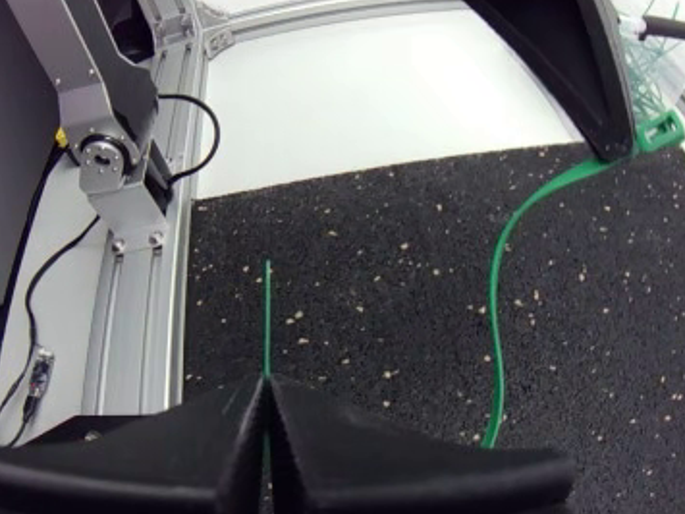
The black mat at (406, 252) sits 37 centimetres from the camera.
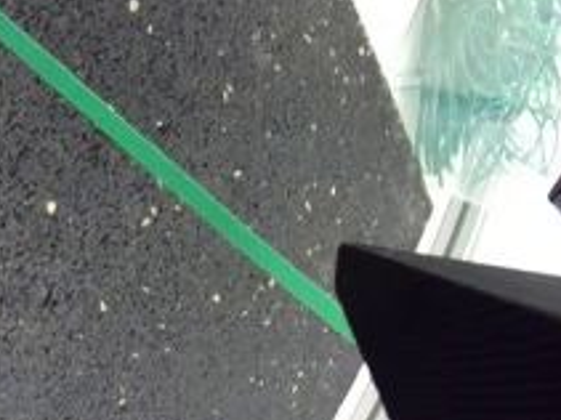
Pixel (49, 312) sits 22 centimetres from the camera.
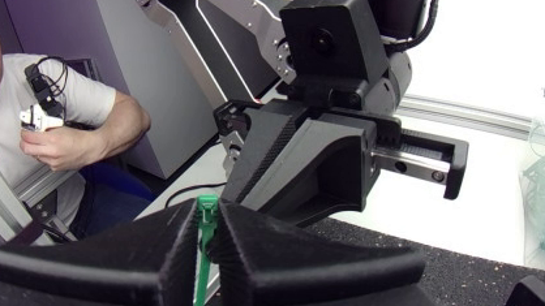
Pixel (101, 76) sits 126 centimetres from the camera.
